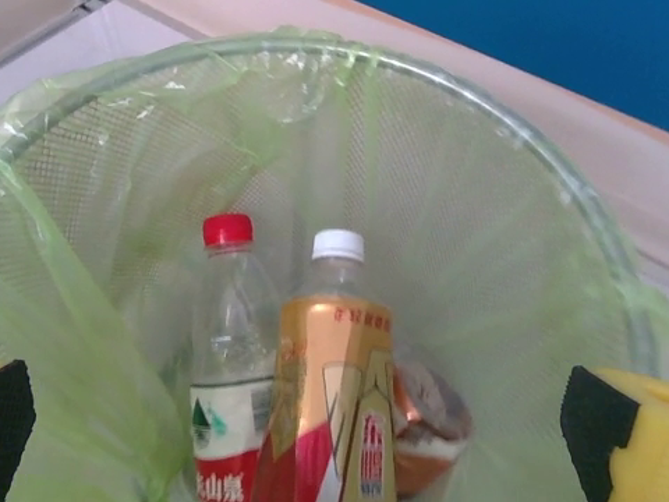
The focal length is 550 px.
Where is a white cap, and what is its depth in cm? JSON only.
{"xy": [331, 243], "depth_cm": 32.0}
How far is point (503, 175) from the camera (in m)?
0.253
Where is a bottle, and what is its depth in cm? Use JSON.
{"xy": [325, 474], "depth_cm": 24.8}
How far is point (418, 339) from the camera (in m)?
0.347
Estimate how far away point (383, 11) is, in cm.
54.5
